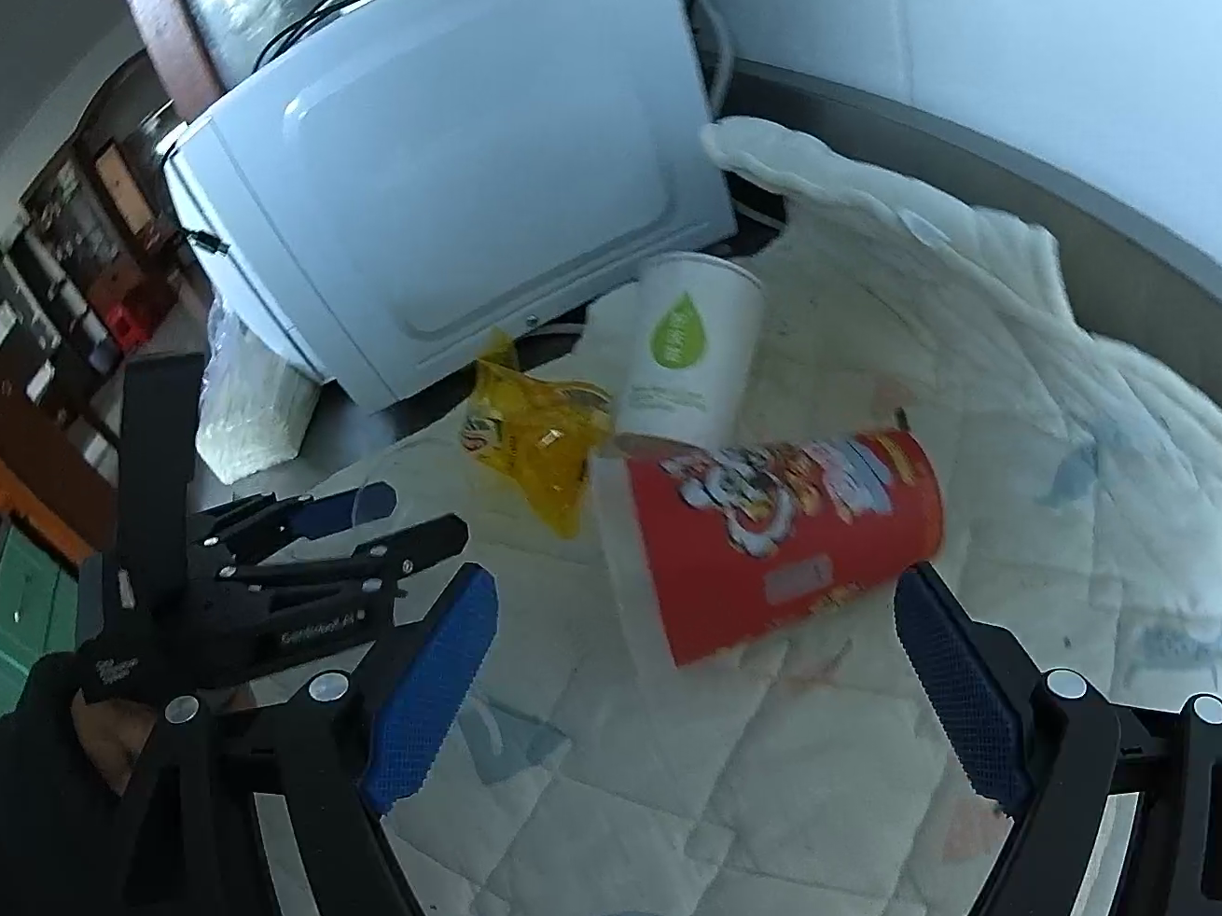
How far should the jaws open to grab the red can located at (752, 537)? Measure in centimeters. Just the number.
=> 5.8
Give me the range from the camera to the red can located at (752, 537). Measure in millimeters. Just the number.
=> 171
